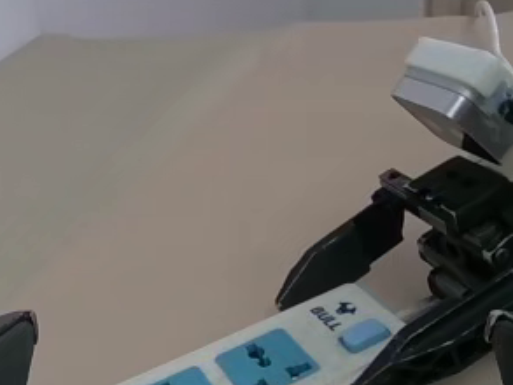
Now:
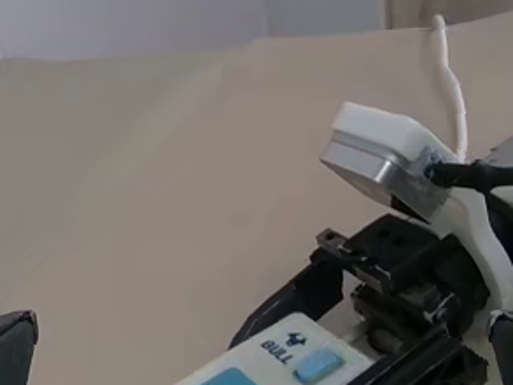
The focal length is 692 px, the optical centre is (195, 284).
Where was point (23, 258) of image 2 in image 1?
[60, 218]
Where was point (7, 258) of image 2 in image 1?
[44, 218]
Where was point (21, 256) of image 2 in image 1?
[58, 217]
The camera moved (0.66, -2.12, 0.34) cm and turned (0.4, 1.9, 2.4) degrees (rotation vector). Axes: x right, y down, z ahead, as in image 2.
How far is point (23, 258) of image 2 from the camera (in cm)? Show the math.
In image 1: (60, 218)
Lens distortion: small
Without the rotation = (60, 218) rotated by (-0.4, -1.9, -2.4) degrees = (34, 229)
Shift in y = 229 - 258 = -29 px
Pixels from centre = 229 - 284 = -55 px
Depth = (focal length * move down - pixels from centre * move ahead) / shift = (692 * (-2.12) - (-55) * 0.34) / (-29) = (-1467.04 - (-18.7)) / (-29) = -1448.34 / (-29) = 49.9 cm
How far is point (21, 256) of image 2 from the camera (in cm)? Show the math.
In image 1: (58, 217)
Lens distortion: small
Without the rotation = (58, 217) rotated by (-0.4, -1.9, -2.4) degrees = (31, 228)
Shift in y = 228 - 256 = -28 px
Pixels from centre = 228 - 284 = -56 px
Depth = (focal length * move down - pixels from centre * move ahead) / shift = (692 * (-2.12) - (-56) * 0.34) / (-28) = (-1467.04 - (-19.04)) / (-28) = -1448 / (-28) = 51.7 cm
